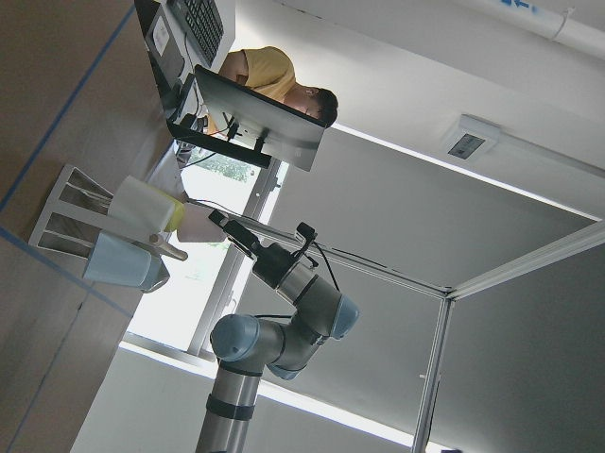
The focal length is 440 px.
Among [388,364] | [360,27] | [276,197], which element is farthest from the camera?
[276,197]

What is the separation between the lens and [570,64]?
88.64 inches

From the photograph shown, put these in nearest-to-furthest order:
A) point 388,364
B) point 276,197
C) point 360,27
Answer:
point 360,27 → point 388,364 → point 276,197

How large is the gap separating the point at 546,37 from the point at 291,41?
4.346 feet

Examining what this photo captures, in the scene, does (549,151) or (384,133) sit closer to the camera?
(549,151)

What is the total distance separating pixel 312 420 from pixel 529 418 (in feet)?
4.289

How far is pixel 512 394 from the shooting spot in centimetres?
259.5

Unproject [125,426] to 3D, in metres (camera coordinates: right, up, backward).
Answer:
(-0.897, -0.998, -2.216)

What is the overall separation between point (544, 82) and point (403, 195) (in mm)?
1021

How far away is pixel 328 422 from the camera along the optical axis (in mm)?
2326

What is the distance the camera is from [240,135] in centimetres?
129.6

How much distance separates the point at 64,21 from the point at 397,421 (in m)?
2.453

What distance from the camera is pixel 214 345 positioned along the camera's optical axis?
69.3 centimetres

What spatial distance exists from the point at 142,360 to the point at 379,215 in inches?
64.63

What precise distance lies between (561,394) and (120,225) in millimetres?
2862

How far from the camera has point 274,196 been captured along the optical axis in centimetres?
298.8

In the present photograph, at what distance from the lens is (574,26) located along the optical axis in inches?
84.66

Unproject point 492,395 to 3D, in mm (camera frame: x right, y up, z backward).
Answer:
(1118, -984, -2582)

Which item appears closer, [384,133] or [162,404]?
[162,404]

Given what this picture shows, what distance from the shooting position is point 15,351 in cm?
70.6

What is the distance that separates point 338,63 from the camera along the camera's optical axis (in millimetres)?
2433

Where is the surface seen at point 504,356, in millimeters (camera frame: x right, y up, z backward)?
(1216, -770, -2652)

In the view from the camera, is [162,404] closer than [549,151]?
Yes
